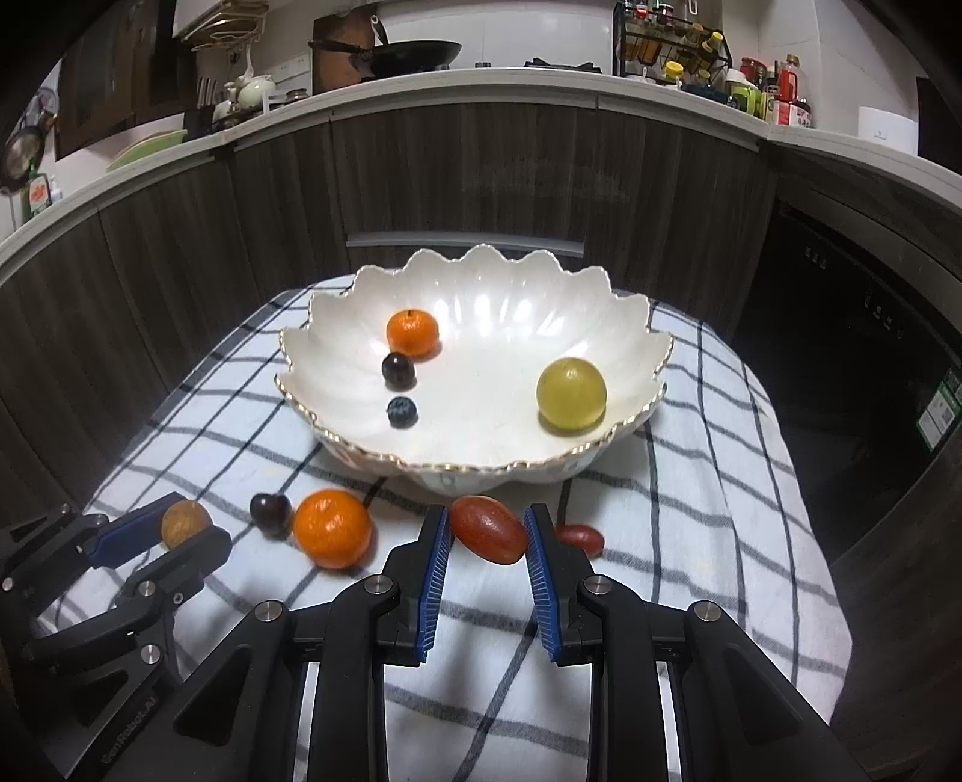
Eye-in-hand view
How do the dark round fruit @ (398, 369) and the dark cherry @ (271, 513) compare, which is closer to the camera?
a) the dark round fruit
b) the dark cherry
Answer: b)
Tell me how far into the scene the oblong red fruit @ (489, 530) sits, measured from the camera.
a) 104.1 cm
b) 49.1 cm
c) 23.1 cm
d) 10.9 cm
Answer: d)
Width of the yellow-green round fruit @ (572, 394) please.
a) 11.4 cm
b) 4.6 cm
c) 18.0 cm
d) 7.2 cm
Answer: b)
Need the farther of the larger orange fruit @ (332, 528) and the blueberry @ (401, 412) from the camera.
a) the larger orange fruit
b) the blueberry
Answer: b)
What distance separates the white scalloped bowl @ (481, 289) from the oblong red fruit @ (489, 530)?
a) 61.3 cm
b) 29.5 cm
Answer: b)
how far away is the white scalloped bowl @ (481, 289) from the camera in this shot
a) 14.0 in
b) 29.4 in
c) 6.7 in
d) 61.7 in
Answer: a)
